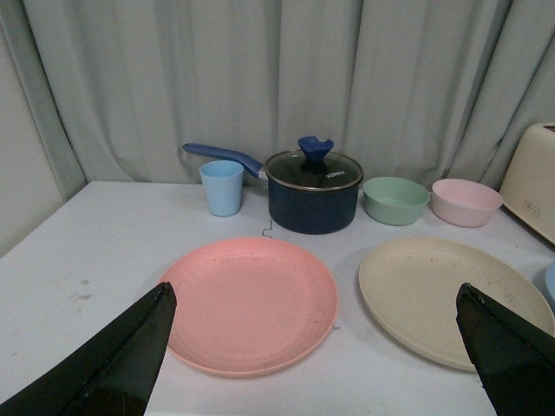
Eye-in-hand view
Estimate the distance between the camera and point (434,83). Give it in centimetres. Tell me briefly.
Around 59.8 centimetres.
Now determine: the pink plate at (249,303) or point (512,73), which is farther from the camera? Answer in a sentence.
Point (512,73), it's more distant.
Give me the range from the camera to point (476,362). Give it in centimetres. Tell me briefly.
Roughly 9.1 centimetres.
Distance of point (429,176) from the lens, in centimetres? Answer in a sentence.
Its depth is about 70.2 centimetres.
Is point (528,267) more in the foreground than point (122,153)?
yes
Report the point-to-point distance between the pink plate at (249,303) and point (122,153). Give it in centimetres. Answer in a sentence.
It comes to 43.9 centimetres.
